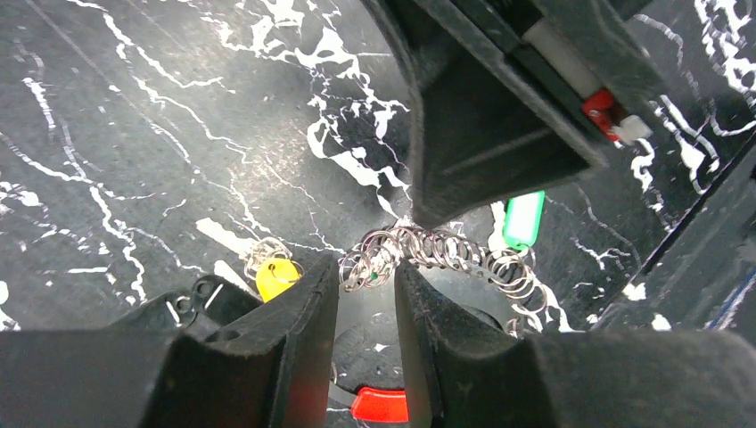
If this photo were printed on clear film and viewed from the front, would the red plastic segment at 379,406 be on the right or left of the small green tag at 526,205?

left

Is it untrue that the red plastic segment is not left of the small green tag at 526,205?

yes

